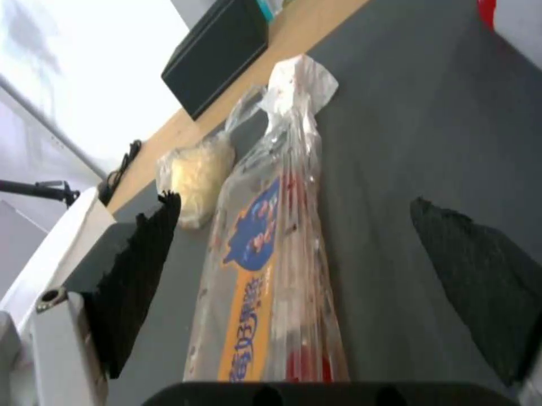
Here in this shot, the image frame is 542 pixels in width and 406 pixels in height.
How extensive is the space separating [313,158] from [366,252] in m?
0.085

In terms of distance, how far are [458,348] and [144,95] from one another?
82.0cm

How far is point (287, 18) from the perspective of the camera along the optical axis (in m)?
0.541

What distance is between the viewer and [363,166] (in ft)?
0.756

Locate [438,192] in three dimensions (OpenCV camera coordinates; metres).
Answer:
(0.109, -0.005, 0.181)

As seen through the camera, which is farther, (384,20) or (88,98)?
(88,98)

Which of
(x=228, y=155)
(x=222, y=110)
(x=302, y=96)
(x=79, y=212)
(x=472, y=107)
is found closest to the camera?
(x=472, y=107)

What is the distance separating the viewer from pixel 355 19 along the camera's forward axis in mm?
365

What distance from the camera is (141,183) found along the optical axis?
0.628 m

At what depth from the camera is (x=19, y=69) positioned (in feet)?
2.497

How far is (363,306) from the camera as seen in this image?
174 millimetres

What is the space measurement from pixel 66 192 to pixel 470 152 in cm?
89.3

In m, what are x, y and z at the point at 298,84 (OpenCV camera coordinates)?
(0.025, -0.086, 0.267)

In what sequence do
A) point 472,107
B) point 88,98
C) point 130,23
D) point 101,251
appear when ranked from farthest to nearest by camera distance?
point 88,98 > point 130,23 > point 472,107 > point 101,251

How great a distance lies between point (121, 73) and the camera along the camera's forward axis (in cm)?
73.6

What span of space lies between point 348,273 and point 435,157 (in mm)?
87

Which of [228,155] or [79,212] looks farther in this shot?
[79,212]

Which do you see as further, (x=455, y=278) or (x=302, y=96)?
(x=302, y=96)

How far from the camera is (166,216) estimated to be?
112 mm

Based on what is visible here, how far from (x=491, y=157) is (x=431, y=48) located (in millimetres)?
120

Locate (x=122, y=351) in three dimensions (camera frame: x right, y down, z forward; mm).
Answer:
(-44, 33, 80)

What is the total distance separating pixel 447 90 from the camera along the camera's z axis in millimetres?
218

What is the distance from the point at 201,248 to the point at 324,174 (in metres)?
0.159
